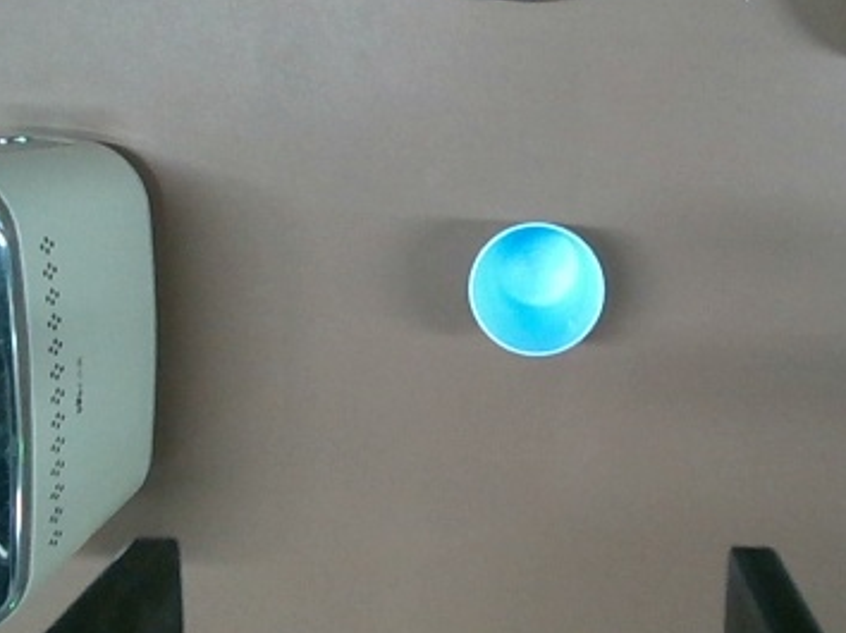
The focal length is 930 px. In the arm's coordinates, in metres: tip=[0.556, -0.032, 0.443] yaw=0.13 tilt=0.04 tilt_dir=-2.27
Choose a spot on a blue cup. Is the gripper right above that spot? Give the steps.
Blue cup: pixel (536, 278)
Spot straight below the gripper: (517, 266)
Error right in the picture ≈ 0.012 m
Error up in the picture ≈ -0.008 m
Picture right, in the arm's axes = (cos(yaw), sin(yaw)) = (cos(0.13), sin(0.13)) = (0.992, 0.130)
Picture up, in the arm's axes = (-sin(yaw), cos(yaw)) = (-0.130, 0.992)
Move = error right * picture right + error up * picture up = 0.012 * (0.992, 0.130) + (-0.008) * (-0.130, 0.992) = (0.013, -0.006) m
Target = tip + move = (0.556, -0.032) + (0.013, -0.006) = (0.569, -0.038) m
Length of the move = sqrt(0.013^2 + (-0.006)^2) = 0.014 m
Lined up (within 0.02 m)? 0.014 < 0.02, so yes
